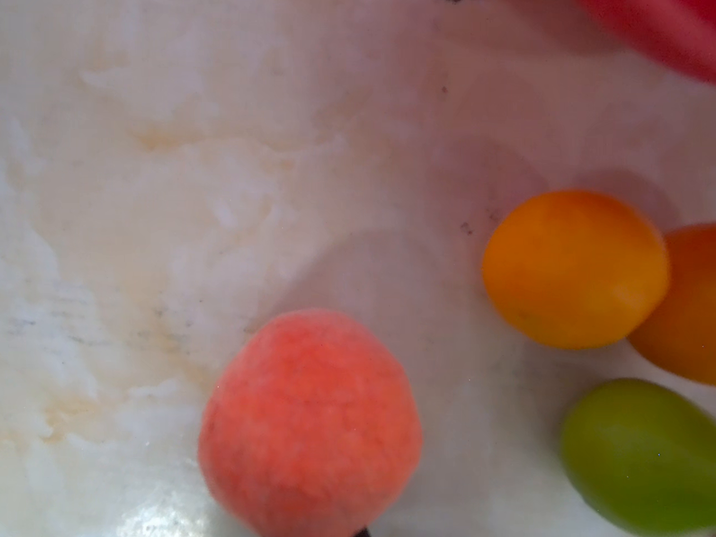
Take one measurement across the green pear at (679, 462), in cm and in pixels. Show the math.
Physical size ≈ 2.7 cm
Edges: (627, 531), (713, 419)
Apparent size = sqrt((713 - 627)^2 + (531 - 419)^2) = 141 px
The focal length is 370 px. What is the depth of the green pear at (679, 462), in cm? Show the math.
Depth = focal length * physical size / apparent size = 370 * 2.7 / 141 = 7.1 cm
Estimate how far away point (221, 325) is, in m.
0.10
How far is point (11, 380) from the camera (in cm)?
9.9
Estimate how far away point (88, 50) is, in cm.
10.0
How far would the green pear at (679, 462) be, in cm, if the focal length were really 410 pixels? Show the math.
Depth = focal length * physical size / apparent size = 410 * 2.7 / 141 = 7.9 cm
